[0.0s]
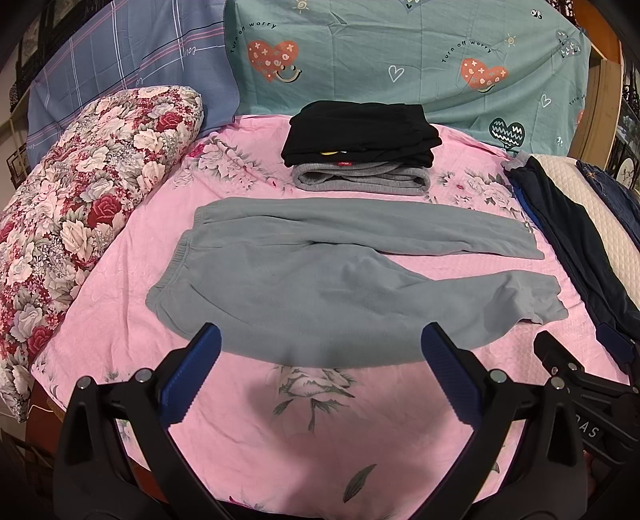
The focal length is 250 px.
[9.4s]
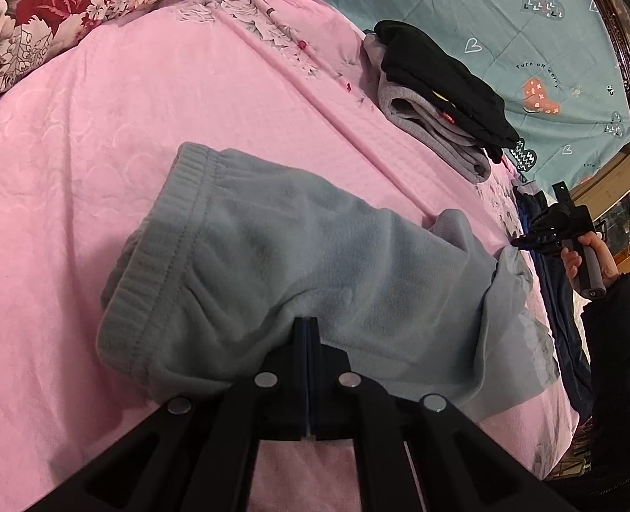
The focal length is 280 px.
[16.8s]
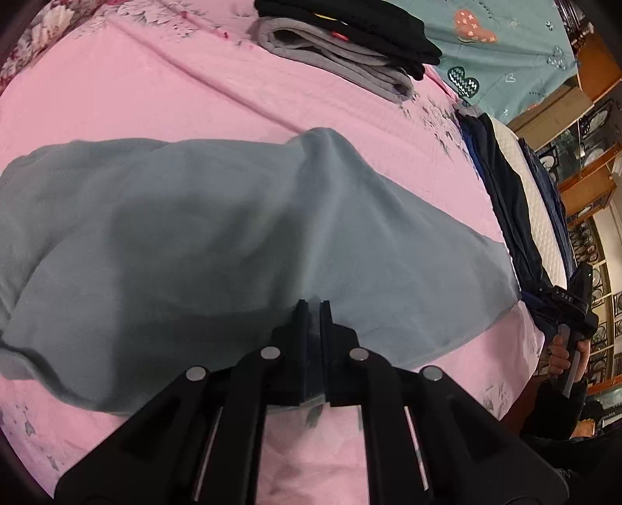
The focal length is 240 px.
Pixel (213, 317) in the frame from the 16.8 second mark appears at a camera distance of 108 millimeters.
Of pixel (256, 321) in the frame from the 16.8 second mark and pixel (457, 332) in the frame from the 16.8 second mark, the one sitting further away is pixel (457, 332) in the frame from the 16.8 second mark.
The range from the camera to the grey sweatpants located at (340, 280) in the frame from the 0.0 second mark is 292 millimeters.
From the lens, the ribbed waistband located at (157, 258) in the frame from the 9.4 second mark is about 79 millimeters away.
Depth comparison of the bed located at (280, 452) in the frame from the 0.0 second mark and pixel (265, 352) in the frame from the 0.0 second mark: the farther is pixel (265, 352) in the frame from the 0.0 second mark.
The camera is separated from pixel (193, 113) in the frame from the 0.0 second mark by 509 millimeters.
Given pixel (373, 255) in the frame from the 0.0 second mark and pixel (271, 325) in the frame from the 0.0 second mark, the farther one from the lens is pixel (373, 255) in the frame from the 0.0 second mark.
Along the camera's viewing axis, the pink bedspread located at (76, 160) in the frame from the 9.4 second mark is 104 millimeters out.
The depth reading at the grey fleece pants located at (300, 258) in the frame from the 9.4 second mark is 112 millimeters.
